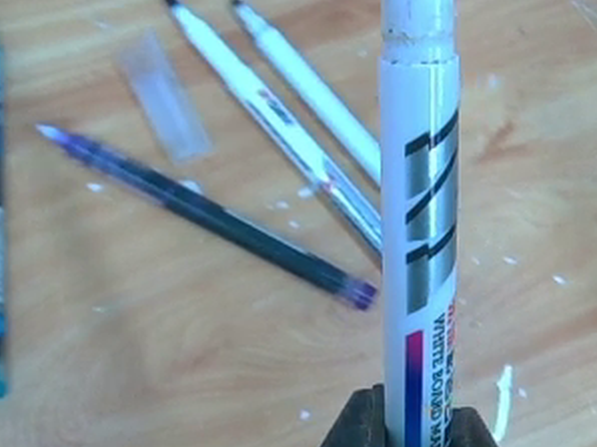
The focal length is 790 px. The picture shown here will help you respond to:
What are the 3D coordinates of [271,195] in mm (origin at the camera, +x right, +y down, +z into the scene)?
(-9, -9, 280)

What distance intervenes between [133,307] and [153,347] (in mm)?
15

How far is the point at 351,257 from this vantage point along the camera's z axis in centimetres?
28.0

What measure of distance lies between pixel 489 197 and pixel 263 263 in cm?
8.8

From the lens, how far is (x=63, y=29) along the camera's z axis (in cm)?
27.9

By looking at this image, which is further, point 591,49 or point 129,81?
point 591,49

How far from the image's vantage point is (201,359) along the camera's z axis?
0.880 ft

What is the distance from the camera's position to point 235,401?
267 millimetres

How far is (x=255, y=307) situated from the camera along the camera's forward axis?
0.273m

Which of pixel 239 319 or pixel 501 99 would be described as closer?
pixel 239 319

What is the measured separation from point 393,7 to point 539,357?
22.2 centimetres

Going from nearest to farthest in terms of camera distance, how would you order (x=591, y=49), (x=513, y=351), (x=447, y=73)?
(x=447, y=73)
(x=513, y=351)
(x=591, y=49)

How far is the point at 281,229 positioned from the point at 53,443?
0.102m

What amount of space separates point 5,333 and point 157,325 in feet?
0.151

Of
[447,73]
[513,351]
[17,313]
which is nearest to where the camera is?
[447,73]

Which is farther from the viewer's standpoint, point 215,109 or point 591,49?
point 591,49

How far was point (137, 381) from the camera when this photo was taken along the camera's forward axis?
0.868ft

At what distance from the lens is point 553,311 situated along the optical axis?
28.8cm

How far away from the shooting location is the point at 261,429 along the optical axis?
267 mm

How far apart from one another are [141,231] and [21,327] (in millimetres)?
48

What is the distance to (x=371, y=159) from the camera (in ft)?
0.916

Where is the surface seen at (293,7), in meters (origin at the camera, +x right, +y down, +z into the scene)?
(-0.001, -0.076, 0.291)

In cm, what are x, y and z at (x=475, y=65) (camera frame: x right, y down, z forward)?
(6.7, -6.0, 29.8)
